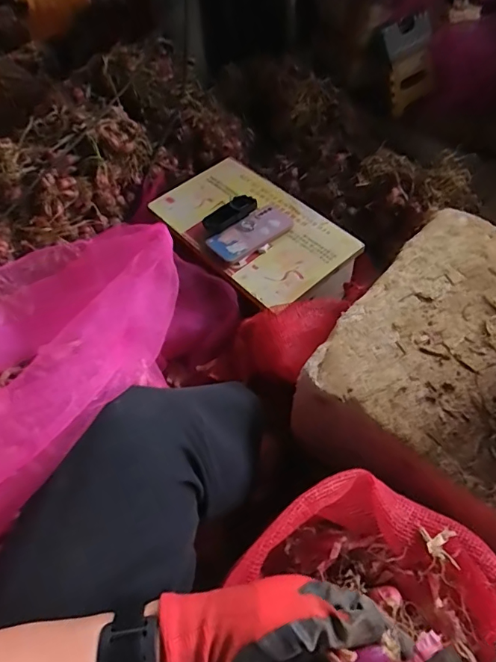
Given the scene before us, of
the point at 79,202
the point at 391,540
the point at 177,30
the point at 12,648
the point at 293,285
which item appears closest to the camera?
the point at 12,648

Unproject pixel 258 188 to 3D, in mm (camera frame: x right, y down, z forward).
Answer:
(23, -304, 973)

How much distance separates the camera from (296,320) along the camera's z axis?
70.7cm

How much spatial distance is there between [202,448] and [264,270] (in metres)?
0.476

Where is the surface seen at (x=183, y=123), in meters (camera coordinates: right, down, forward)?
(-0.160, -0.513, 1.127)

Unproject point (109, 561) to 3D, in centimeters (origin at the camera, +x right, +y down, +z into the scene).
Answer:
(-9.9, 16.5, 32.6)

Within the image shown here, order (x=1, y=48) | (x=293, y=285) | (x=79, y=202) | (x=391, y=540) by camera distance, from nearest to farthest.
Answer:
(x=391, y=540), (x=293, y=285), (x=79, y=202), (x=1, y=48)

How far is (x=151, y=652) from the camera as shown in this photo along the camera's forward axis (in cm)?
28.1

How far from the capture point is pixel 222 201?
94.2cm

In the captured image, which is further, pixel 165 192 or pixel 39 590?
pixel 165 192

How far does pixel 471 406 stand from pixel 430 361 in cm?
7.0

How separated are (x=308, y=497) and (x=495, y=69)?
1.530 m

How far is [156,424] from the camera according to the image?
378 mm

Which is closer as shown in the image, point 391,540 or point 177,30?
point 391,540

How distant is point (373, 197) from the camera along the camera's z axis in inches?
41.02

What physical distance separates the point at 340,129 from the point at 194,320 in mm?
751

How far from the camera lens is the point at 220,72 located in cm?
132.2

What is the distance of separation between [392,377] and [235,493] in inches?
9.40

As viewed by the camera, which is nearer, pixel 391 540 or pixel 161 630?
pixel 161 630

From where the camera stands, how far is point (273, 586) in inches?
12.66

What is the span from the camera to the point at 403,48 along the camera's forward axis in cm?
140.5

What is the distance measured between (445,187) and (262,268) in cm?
50.4

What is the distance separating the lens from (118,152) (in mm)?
988
